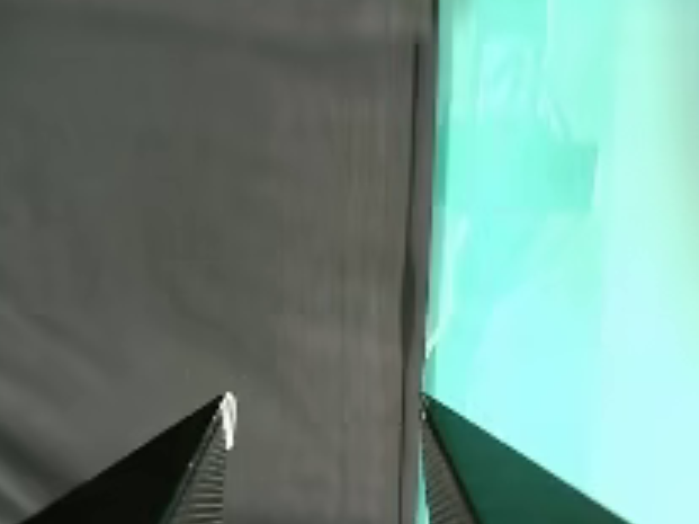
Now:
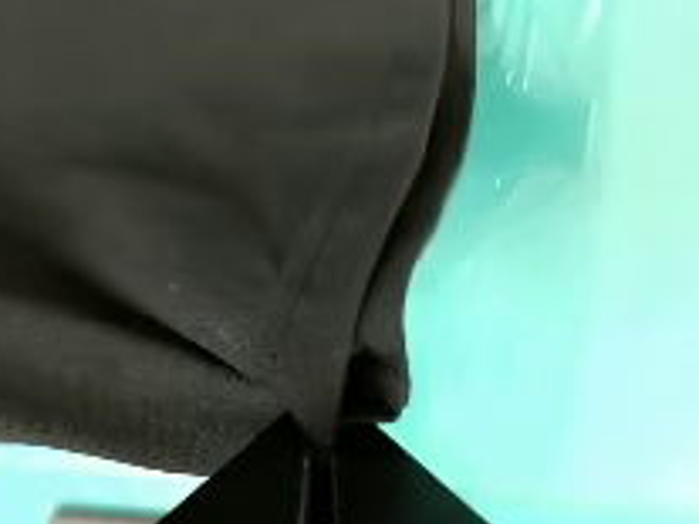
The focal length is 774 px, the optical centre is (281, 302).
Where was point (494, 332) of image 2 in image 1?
out of view
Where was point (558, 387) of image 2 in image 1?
out of view
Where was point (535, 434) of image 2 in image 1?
out of view
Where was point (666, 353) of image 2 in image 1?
out of view
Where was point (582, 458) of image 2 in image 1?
out of view
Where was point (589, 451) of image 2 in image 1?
out of view
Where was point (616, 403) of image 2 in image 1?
out of view
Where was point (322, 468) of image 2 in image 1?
on the gripper
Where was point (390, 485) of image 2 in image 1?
on the gripper
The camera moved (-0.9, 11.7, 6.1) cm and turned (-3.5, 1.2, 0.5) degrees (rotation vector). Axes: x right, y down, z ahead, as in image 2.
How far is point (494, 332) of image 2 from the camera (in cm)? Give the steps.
Match in image 1: out of view, so can't triangulate
Depth: about 27.8 cm
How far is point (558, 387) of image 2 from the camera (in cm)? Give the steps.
Match in image 1: out of view, so can't triangulate
Depth: about 28.3 cm
